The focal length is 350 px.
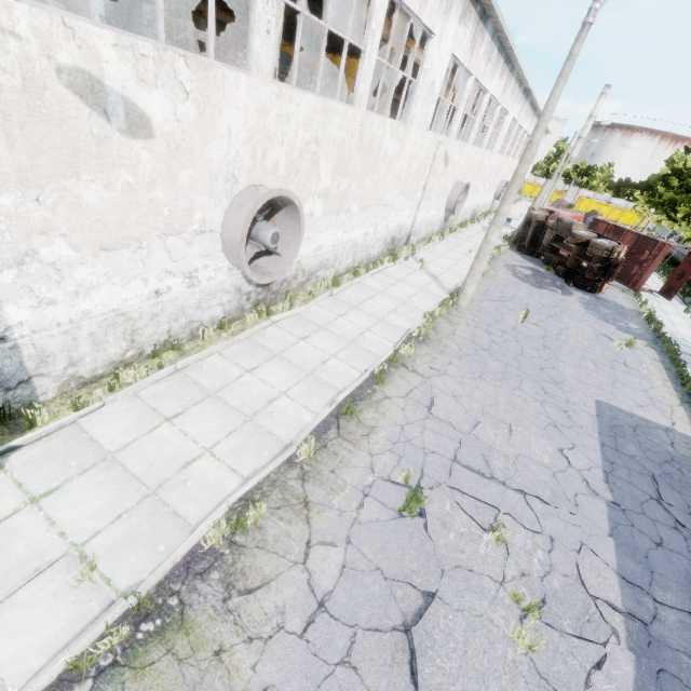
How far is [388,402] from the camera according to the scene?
7.95 metres

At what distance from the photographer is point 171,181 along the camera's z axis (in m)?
6.08

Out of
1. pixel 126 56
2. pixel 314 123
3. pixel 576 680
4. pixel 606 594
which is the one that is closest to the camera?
pixel 576 680

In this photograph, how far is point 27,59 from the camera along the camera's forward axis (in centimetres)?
399

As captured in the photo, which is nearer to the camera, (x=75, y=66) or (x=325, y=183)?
(x=75, y=66)

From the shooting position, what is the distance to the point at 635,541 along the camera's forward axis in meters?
6.26

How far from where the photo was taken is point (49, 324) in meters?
5.43

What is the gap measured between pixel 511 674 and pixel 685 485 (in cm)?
669

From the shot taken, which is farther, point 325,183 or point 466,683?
point 325,183

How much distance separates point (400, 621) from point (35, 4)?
852 centimetres

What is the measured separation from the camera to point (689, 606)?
543cm

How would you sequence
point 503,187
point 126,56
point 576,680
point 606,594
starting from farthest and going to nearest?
1. point 503,187
2. point 606,594
3. point 126,56
4. point 576,680

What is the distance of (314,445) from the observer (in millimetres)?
6277

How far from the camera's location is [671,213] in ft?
107

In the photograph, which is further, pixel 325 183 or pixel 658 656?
pixel 325 183

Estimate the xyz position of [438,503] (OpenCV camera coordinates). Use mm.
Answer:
(1594, 2700, 5898)

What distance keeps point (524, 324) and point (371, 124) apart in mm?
9137

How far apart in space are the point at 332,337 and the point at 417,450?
13.4ft

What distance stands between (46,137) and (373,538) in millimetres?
7075

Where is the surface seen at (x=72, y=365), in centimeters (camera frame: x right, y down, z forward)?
(-477, 35, 605)

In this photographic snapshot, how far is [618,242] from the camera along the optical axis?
18719 mm

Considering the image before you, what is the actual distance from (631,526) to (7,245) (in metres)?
11.1

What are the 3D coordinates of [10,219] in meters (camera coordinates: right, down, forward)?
(-4.35, -1.63, 4.48)
